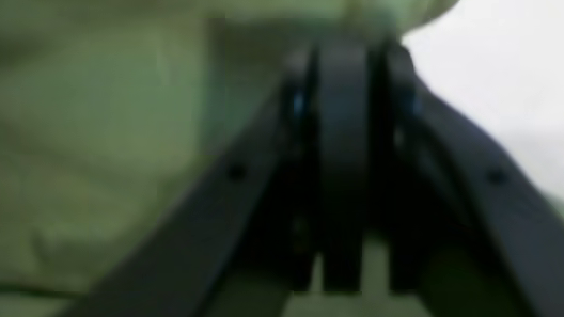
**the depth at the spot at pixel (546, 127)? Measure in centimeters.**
19.8 cm

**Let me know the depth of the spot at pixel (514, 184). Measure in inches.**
3.1 in

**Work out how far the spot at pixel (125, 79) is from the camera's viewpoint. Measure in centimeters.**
16.5 cm

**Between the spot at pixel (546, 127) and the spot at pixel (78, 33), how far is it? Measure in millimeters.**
153 mm

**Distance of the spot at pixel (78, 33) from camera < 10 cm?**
No

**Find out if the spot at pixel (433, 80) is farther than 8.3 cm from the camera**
Yes

